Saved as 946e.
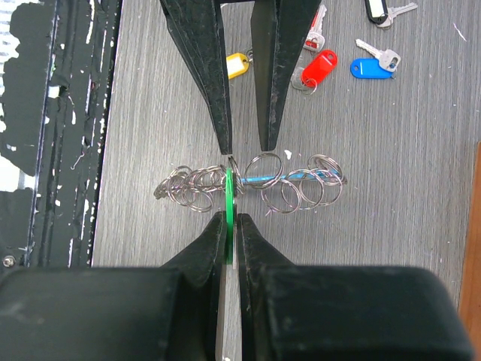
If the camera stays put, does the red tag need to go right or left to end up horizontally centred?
left

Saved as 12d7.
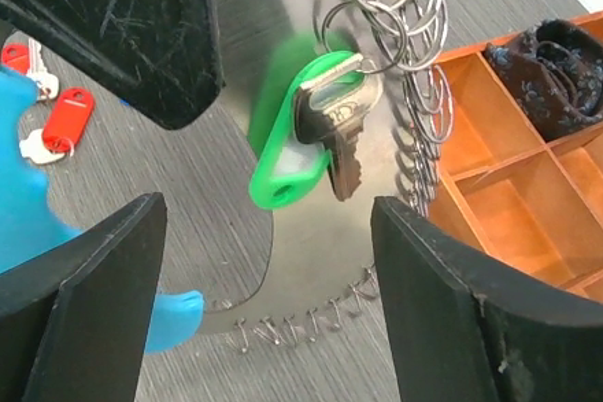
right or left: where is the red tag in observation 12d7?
left

